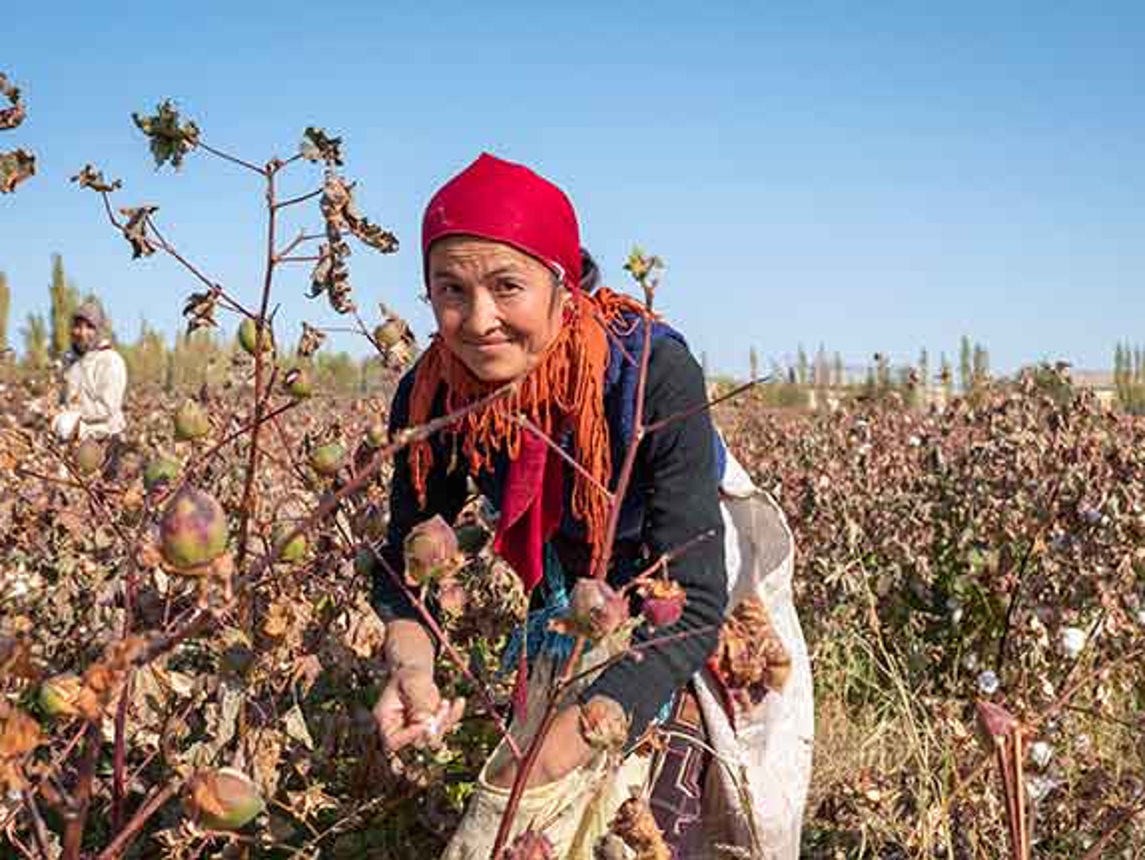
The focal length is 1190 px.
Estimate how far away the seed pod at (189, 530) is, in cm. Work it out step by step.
Opposite edges: (192, 488), (192, 574)
Real size ≈ 5.2 cm
Size in pixels = 574 - 488 = 86 px
Distance from the camera = focal length · real size / size in pixels = 1190 · 5.2 / 86 = 72.0 cm
